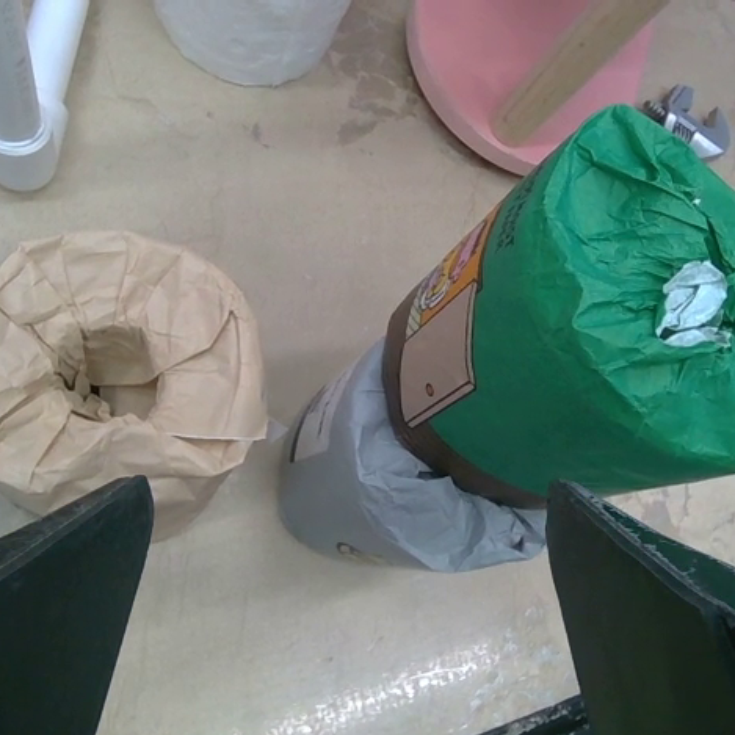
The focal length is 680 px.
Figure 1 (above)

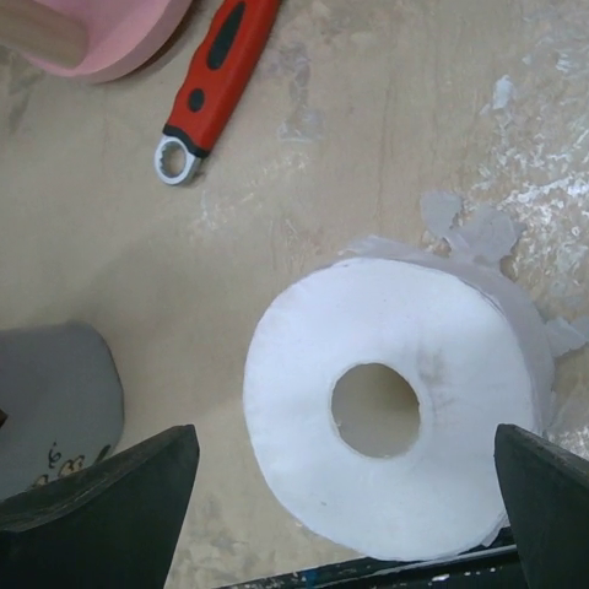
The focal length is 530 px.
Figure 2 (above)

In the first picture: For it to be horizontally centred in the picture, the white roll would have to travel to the right.
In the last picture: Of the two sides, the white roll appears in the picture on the right.
